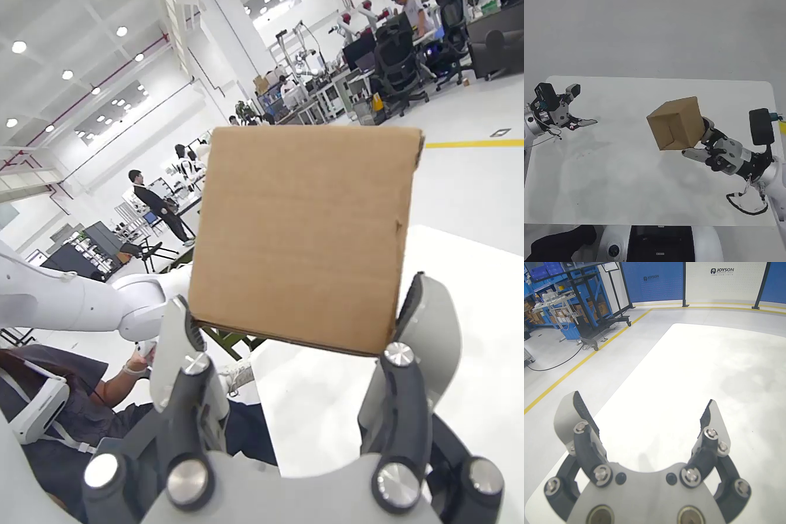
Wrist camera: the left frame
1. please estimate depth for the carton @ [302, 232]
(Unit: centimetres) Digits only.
9.9
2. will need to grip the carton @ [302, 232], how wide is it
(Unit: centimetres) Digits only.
7.5
